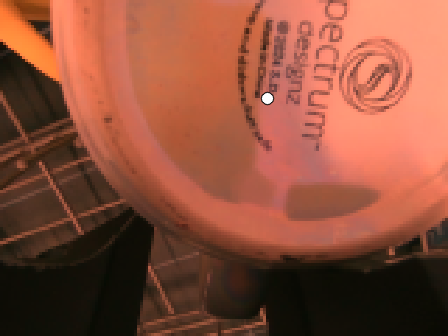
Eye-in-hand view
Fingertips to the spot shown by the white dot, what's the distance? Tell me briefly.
Estimated at 96 millimeters.
